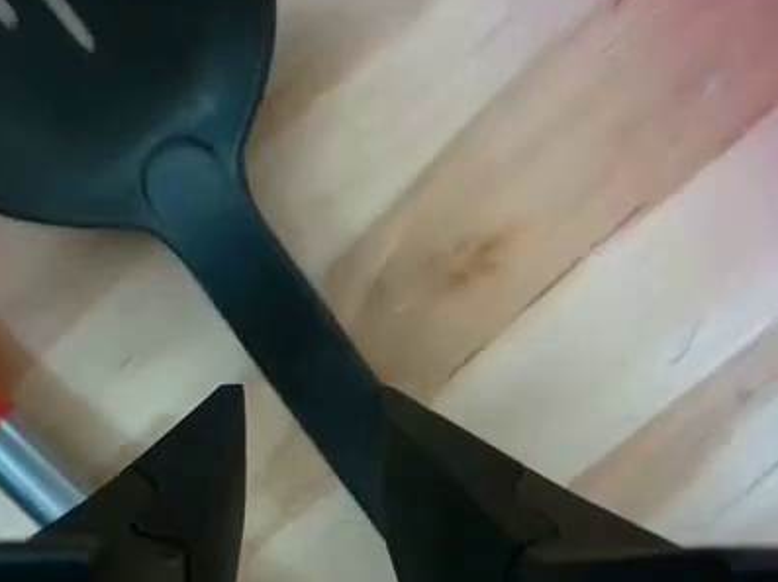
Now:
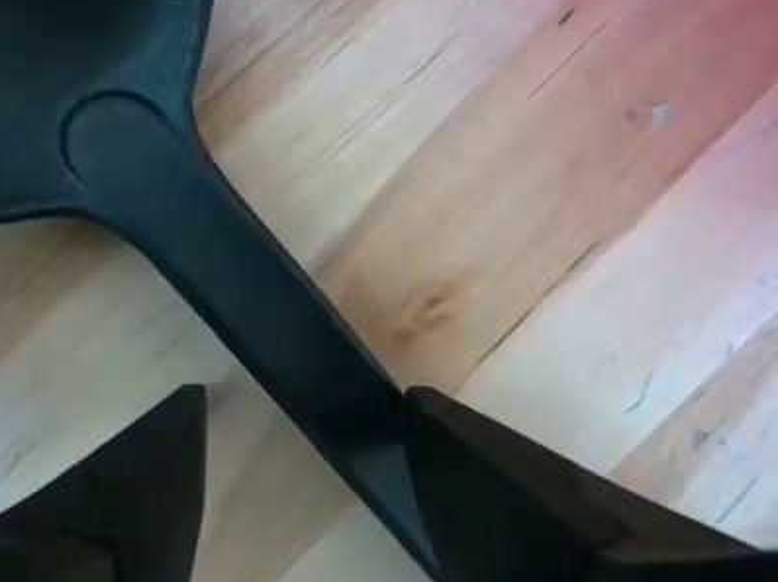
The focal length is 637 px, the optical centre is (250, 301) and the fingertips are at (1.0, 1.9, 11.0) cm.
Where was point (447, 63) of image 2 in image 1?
[507, 36]
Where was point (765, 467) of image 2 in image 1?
out of view
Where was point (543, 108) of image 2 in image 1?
[597, 76]
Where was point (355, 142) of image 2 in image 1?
[422, 105]
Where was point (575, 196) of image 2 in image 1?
[626, 155]
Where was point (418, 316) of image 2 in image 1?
[470, 261]
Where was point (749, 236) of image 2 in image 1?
out of view
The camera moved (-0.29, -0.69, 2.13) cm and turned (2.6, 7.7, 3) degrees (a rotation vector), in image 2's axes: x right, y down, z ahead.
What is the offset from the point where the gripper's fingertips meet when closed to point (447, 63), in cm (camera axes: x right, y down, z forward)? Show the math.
Same point in image 1: (507, 36)
Lens distortion: small
Without the rotation = (507, 36) rotated by (-2.6, -7.7, -3) degrees = (396, 69)
Parallax in x = 396 - 447 = -51 px
Pixels from centre = 396 - 250 = 146 px
Depth = (focal length · move right - pixels from centre · move ahead) / parallax = (637 · (-0.29) - 146 · 2.13) / (-51) = (-184.73 - 310.98) / (-51) = -495.71 / (-51) = 9.7 cm
Right of the camera = (x - centre x) · depth / focal length = (447 - 250) · 9.7 / 637 = 3.0 cm
Down from the camera = (y - centre y) · depth / focal length = (63 - 301) · 9.7 / 637 = -3.6 cm
From the fingertips = (right, down, depth) - fingertips = (3.0, -3.6, 9.7) - (1.0, 1.9, 11.0) = (2.0, -5.5, -1.3) cm
Between the fingers? no
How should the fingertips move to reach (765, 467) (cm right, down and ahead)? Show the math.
Same point in image 1: out of view, so can't triangulate
Estimated depth ≈ 14.5 cm
Right of the camera ≈ 11.9 cm
Down from the camera ≈ 3.8 cm
From the fingertips = (right, down, depth) - fingertips = (11.9, 3.8, 14.5) - (1.0, 1.9, 11.0) = (10.9, 1.9, 3.5) cm
Between the fingers? no
